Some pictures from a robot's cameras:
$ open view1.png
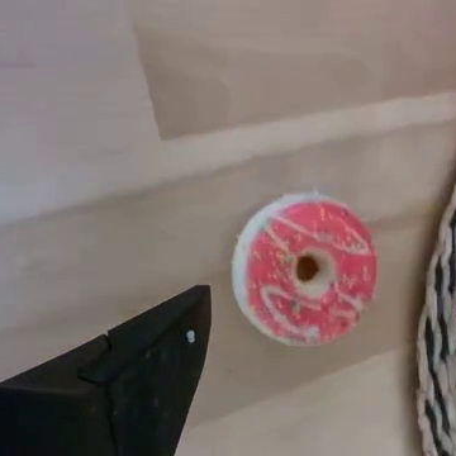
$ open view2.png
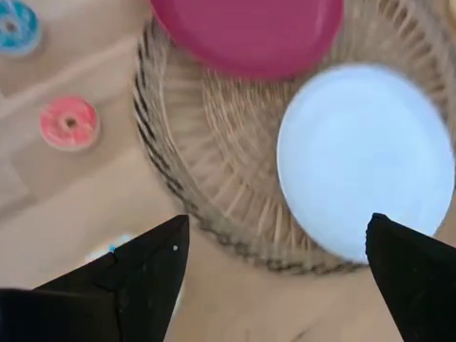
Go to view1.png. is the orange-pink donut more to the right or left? Right.
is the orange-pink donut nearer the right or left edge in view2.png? Left.
